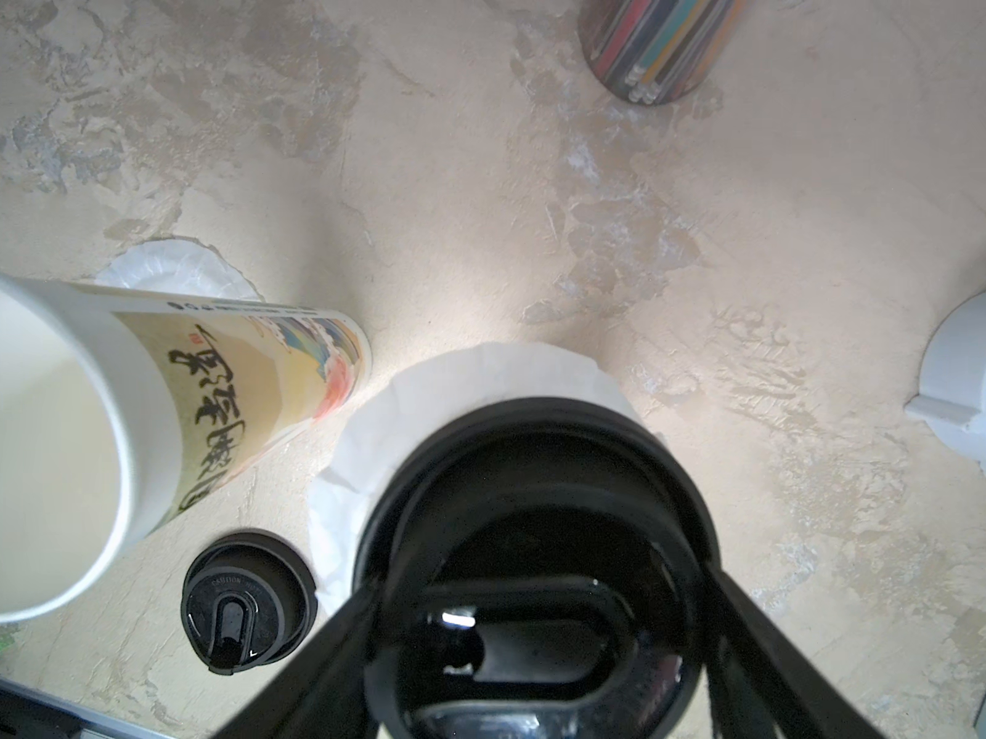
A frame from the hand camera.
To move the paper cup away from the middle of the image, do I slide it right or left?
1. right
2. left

2

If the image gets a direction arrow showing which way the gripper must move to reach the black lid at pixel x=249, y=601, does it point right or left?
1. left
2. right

1

